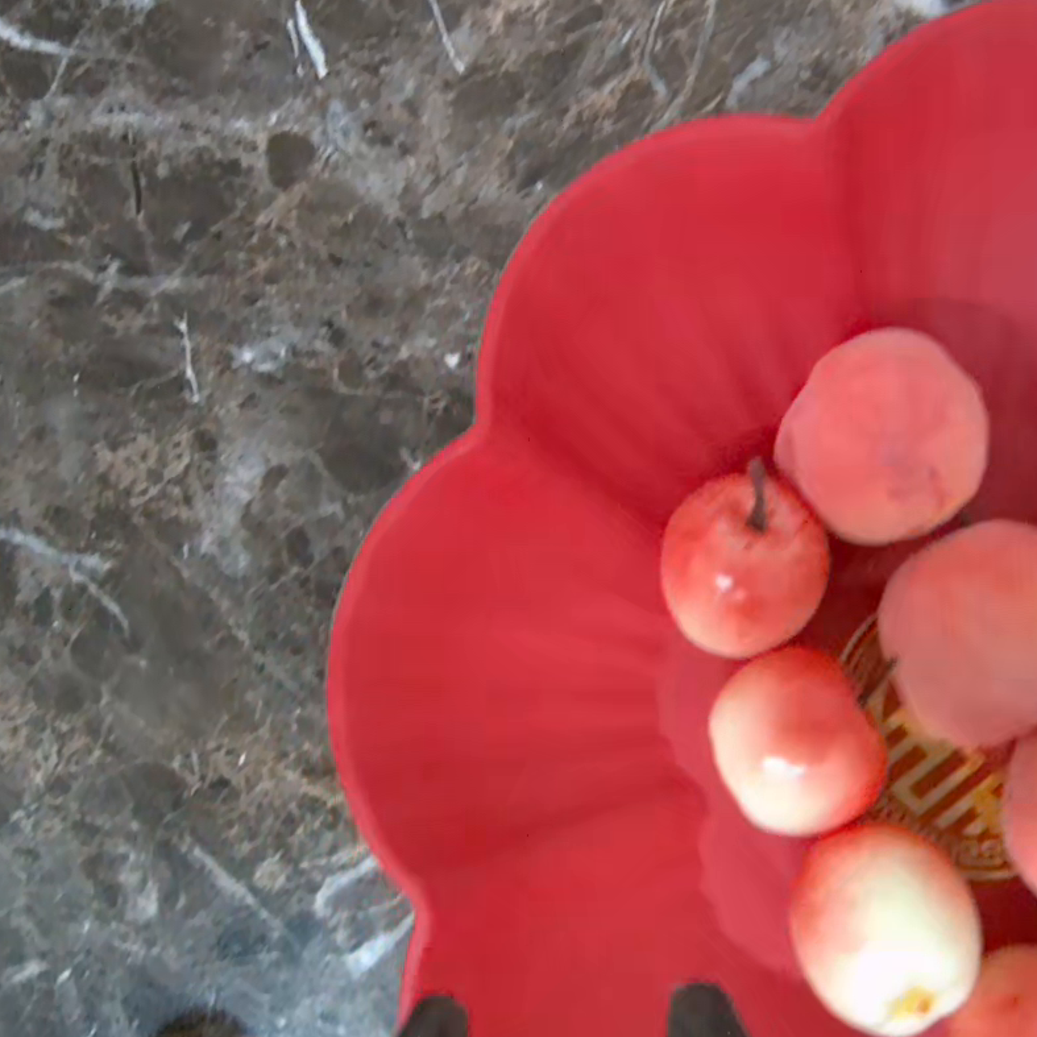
1. So the gripper opens to 54 mm. Is the small pink-red peach-like fruit seen at (882, 905) narrow enough for it? Format: JSON
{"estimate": true}
2. To get the small pink-red peach-like fruit seen at (882, 905) to the horizontal middle of the wrist-camera image, which way does it need to be moved sideways? Format: JSON
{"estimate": "left"}
